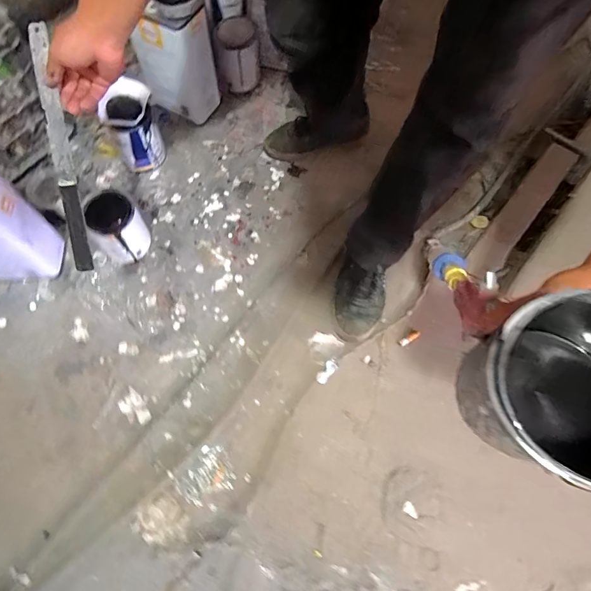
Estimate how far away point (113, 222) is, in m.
0.74
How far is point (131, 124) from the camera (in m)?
0.81
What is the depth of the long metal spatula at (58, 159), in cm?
56.2
